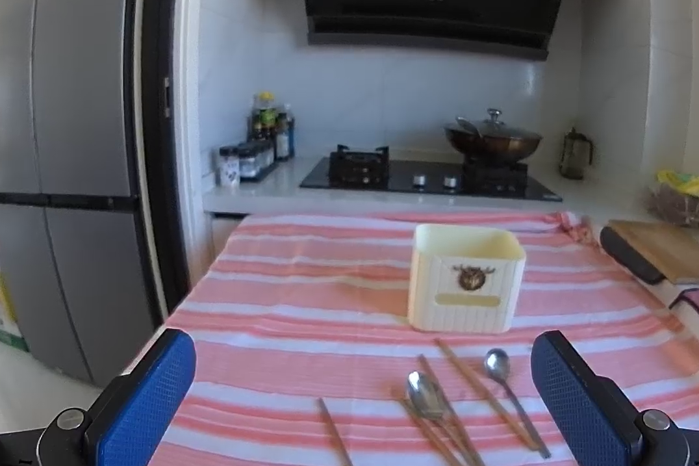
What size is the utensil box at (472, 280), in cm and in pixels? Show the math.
Physical size ≈ 15.9 cm
Opposite edges: (410, 276), (521, 284)
Size in the image = √((521 - 410)² + (284 - 276)²) = 111 px
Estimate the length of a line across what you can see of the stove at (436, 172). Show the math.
Physical size ≈ 71.4 cm
Opposite edges: (315, 166), (531, 177)
Size in the image = √((531 - 315)² + (177 - 166)²) = 216 px
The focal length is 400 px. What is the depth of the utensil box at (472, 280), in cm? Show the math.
Distance from the camera = focal length · physical size / size in the image = 400 · 15.9 / 111 = 57.3 cm
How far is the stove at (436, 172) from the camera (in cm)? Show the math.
Distance from the camera = focal length · physical size / size in the image = 400 · 71.4 / 216 = 132.2 cm
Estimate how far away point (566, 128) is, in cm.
144.1
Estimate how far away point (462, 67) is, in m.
1.413
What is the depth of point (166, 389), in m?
0.089
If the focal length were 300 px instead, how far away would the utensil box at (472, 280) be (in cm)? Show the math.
Distance from the camera = focal length · physical size / size in the image = 300 · 15.9 / 111 = 43.0 cm
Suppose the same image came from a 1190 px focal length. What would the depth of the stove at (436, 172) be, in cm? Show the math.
Distance from the camera = focal length · physical size / size in the image = 1190 · 71.4 / 216 = 393.4 cm
